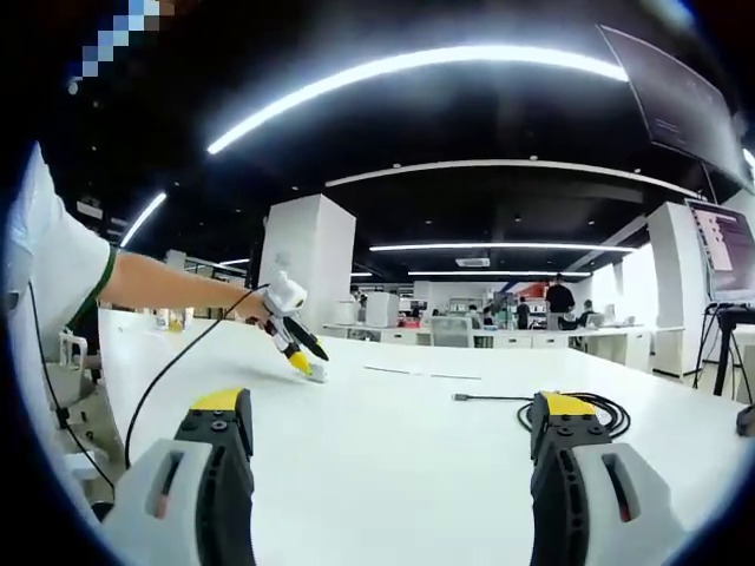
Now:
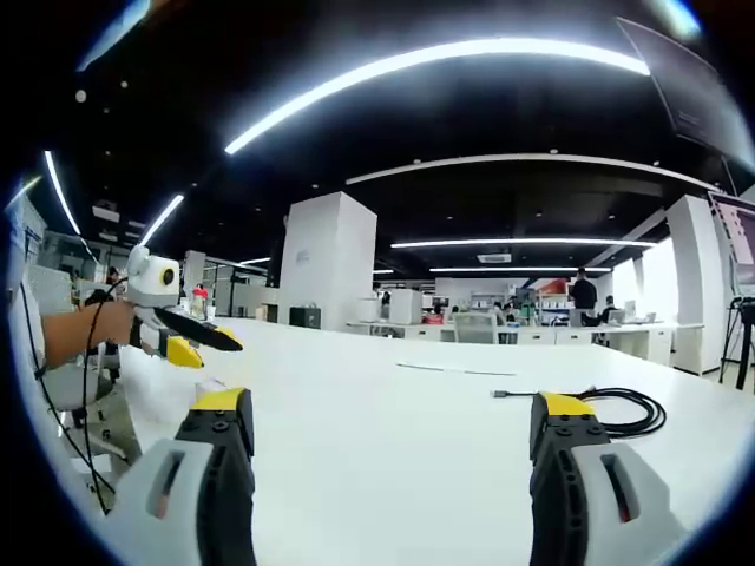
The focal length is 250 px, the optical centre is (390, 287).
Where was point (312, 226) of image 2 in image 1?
[291, 228]
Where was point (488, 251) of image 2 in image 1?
[467, 255]
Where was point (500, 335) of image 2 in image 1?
[476, 338]
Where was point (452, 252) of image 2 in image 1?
[431, 256]
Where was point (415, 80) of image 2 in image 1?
[400, 85]
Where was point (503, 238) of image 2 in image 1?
[481, 243]
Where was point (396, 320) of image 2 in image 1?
[373, 323]
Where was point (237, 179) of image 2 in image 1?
[219, 179]
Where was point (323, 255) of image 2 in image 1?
[302, 257]
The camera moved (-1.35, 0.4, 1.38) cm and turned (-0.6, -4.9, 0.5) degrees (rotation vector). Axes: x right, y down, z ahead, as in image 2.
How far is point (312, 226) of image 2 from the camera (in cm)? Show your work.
In image 1: (291, 228)
Lens distortion: too large to triangulate
Depth ≈ 352.7 cm
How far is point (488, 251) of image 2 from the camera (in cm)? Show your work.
In image 1: (467, 255)
Lens distortion: small
Without the rotation = (467, 255) rotated by (0.6, 4.9, -0.5) degrees = (491, 251)
Parallax in x = 491 − 488 = 3 px, too small to triangulate
Depth ≈ 501.1 cm
